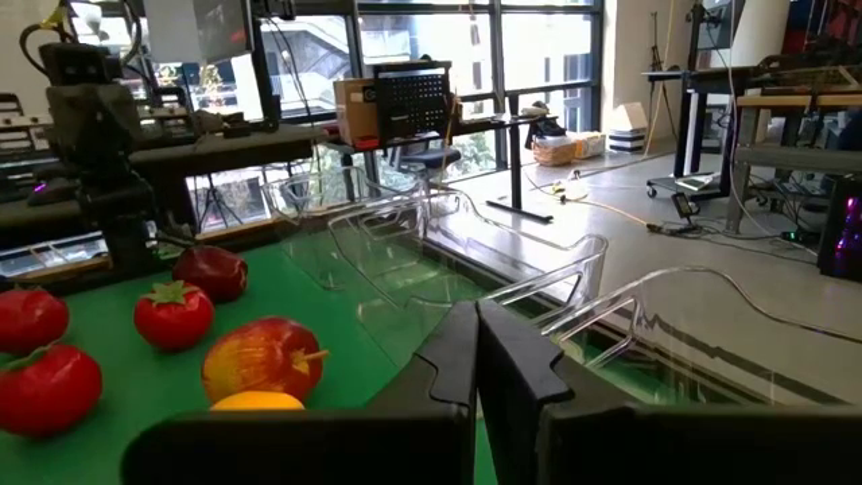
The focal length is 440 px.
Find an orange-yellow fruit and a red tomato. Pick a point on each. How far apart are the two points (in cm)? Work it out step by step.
Orange-yellow fruit: pixel (252, 399), depth ~ 27.8 cm
Red tomato: pixel (171, 310), depth ~ 42.8 cm
Difference across the image ~ 14.8 cm
Depth difference = 42.8 - 27.8 = 15.0 cm
Straight-line distance = sqrt(difference across the image**2 + depth difference**2) = sqrt(14.8**2 + 15.0**2) = 21.1 cm
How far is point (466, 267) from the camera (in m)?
0.544
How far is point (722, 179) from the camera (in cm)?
331.5
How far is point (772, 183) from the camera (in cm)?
302.5
